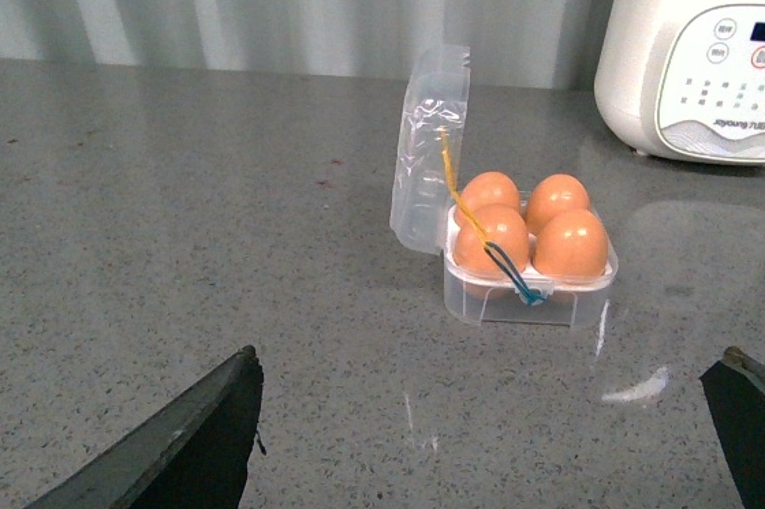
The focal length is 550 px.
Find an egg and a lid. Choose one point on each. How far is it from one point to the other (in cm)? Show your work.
Egg: pixel (570, 251), depth ≈ 30.1 cm
Lid: pixel (433, 107), depth ≈ 26.0 cm
Difference in the image plane ≈ 10.2 cm
Depth difference = 30.1 − 26.0 = 4.1 cm
Straight-line distance = √(difference in the image plane² + depth difference²) = √(10.2² + 4.1²) = 11.0 cm
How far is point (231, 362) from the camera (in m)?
0.093
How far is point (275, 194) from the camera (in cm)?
44.3
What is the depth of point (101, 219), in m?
0.398
